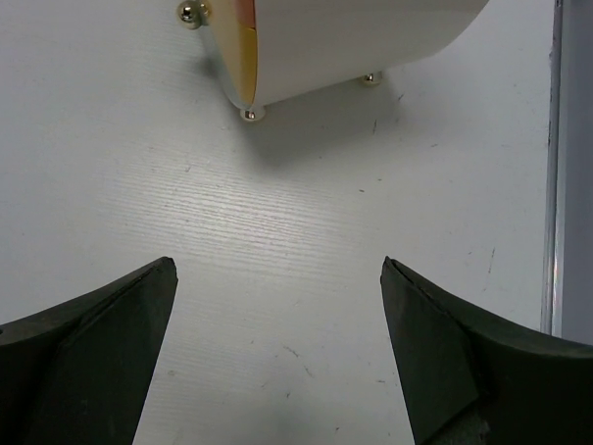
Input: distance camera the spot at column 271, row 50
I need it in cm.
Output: Roughly 22 cm
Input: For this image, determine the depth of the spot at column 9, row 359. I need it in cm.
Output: Roughly 6 cm
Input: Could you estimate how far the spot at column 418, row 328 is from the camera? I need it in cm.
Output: Roughly 11 cm
